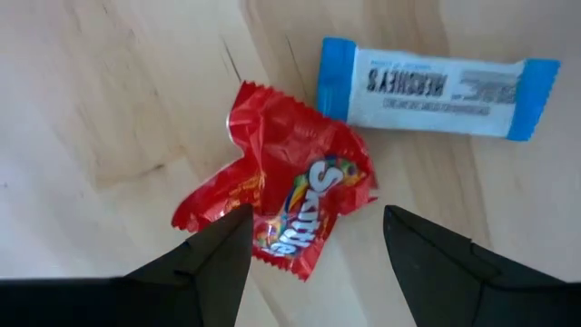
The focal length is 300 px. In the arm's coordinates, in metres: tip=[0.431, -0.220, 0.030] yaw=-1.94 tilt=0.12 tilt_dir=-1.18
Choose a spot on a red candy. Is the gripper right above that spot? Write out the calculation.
Red candy: at (290, 196)
Where the gripper would land: (318, 212)
Gap right in the image ≈ -0.010 m
Gap up in the image ≈ 0.008 m
Image right, in the arm's axes = (cos(yaw), sin(yaw)) = (cos(-1.94), sin(-1.94)) = (-0.361, -0.933)
Image up, in the arm's axes = (-sin(yaw), cos(yaw)) = (0.933, -0.361)
Move = gap right · image right + gap up · image up = -0.010 · (-0.361, -0.933) + 0.008 · (0.933, -0.361) = (0.011, 0.006) m
Target = tip + move = (0.431, -0.220) + (0.011, 0.006) = (0.442, -0.214) m
Length of the move = √(0.011² + 0.006²) = 0.013 m
Lined up (within 0.02 m)? 0.013 < 0.02, so yes
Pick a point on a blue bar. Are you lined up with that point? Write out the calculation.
Blue bar: at (436, 88)
Where the gripper would land: (318, 212)
Gap right in the image ≈ 0.048 m
Gap up in the image ≈ 0.047 m
Image right, in the arm's axes = (cos(yaw), sin(yaw)) = (cos(-1.94), sin(-1.94)) = (-0.361, -0.933)
Image up, in the arm's axes = (-sin(yaw), cos(yaw)) = (0.933, -0.361)
Move = gap right · image right + gap up · image up = 0.048 · (-0.361, -0.933) + 0.047 · (0.933, -0.361) = (0.027, -0.062) m
Target = tip + move = (0.431, -0.220) + (0.027, -0.062) = (0.458, -0.282) m
Length of the move = √(0.027² + (-0.062)²) = 0.068 m
Lined up (within 0.02 m)? 0.068 ≥ 0.02, so no
